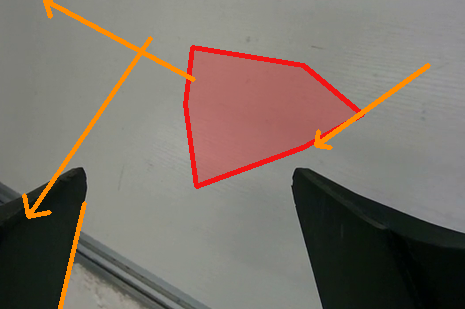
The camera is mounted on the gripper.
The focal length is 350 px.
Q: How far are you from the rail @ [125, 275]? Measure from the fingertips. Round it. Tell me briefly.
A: Estimated at 0.30 m.
